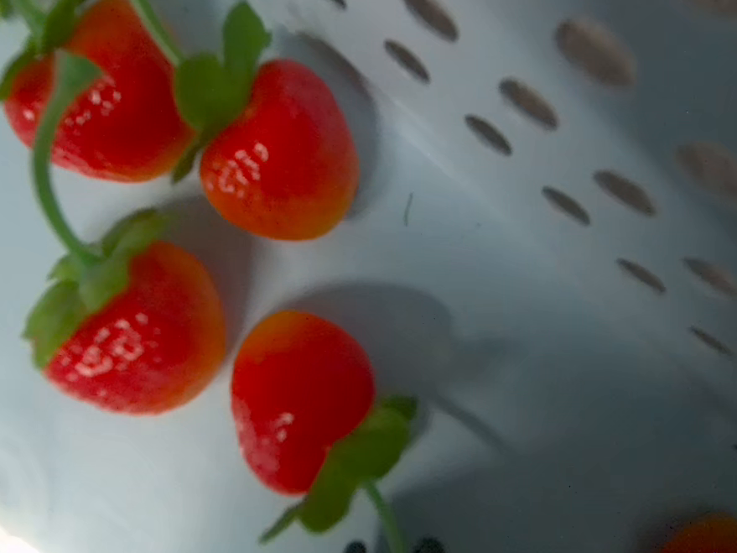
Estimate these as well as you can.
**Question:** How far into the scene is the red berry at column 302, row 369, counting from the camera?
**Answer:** 8.7 centimeters or so.

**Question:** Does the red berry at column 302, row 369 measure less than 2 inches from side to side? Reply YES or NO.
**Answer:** YES

